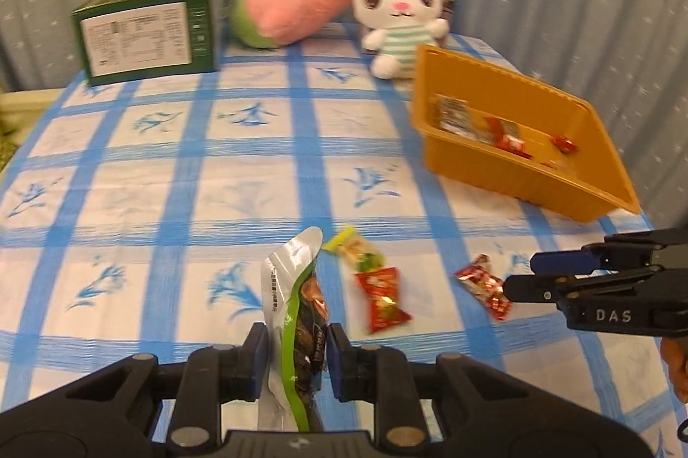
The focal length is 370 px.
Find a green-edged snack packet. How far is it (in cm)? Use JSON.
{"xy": [292, 300], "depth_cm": 13.2}
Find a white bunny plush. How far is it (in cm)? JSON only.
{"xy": [400, 4], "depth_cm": 39.7}
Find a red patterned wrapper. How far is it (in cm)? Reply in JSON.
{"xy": [476, 275], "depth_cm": 27.2}
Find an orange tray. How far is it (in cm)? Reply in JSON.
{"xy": [481, 162], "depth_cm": 30.9}
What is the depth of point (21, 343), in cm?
22.4
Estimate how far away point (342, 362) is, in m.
0.103
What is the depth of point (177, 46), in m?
0.432
